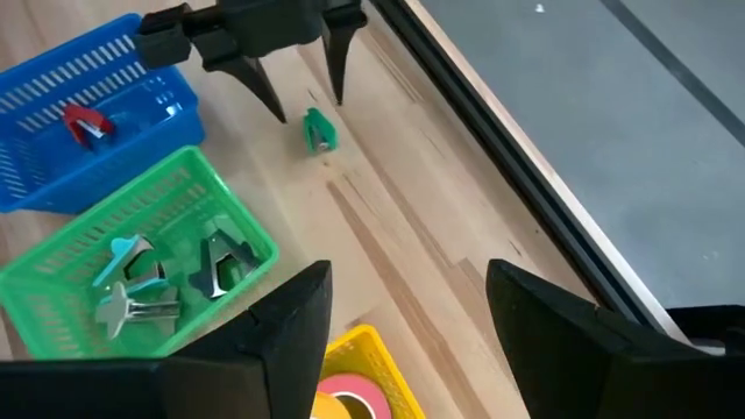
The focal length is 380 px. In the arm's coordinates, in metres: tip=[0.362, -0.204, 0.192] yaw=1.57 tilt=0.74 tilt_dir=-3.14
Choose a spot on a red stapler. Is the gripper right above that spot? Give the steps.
Red stapler: at (85, 123)
Spot straight below the gripper: (395, 328)
Offset right in the image: about -0.266 m
Offset up in the image: about 0.167 m
Image right, in the arm's axes = (cos(yaw), sin(yaw)) = (cos(1.57), sin(1.57)) = (0.001, 1.000)
Image up, in the arm's axes = (-sin(yaw), cos(yaw)) = (-1.000, 0.001)
Move = offset right * image right + offset up * image up = -0.266 * (0.001, 1.000) + 0.167 * (-1.000, 0.001) = (-0.167, -0.266) m
Goal = tip + move = (0.362, -0.204) + (-0.167, -0.266) = (0.195, -0.470) m
Length of the move = sqrt((-0.167)^2 + (-0.266)^2) = 0.314 m
Lined up (within 0.02 m)? 0.314 >= 0.02, so no
